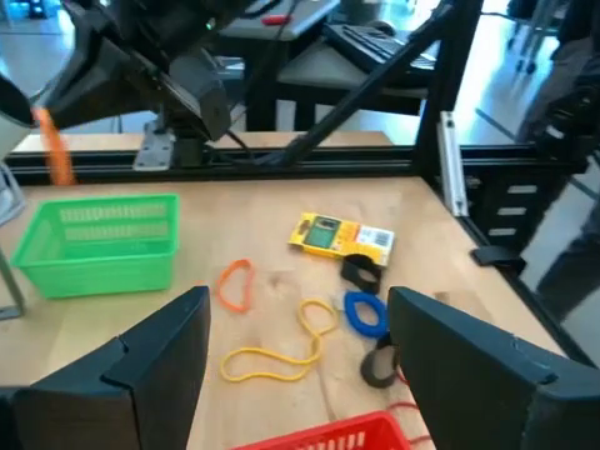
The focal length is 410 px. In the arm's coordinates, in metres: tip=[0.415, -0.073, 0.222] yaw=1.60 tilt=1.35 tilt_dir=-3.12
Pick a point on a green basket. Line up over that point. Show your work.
Green basket: pixel (98, 248)
Spot straight below the gripper: below the image
Offset right in the image ~ -0.200 m
Offset up in the image ~ 0.310 m
Image right, in the arm's axes = (cos(yaw), sin(yaw)) = (cos(1.60), sin(1.60)) = (-0.029, 1.000)
Image up, in the arm's axes = (-sin(yaw), cos(yaw)) = (-1.000, -0.029)
Move = offset right * image right + offset up * image up = -0.200 * (-0.029, 1.000) + 0.310 * (-1.000, -0.029) = (-0.304, -0.209) m
Goal = tip + move = (0.415, -0.073) + (-0.304, -0.209) = (0.111, -0.282) m
Length of the move = sqrt((-0.304)**2 + (-0.209)**2) = 0.369 m
Lined up before the move (within 0.02 m)? 0.369 >= 0.02, so no
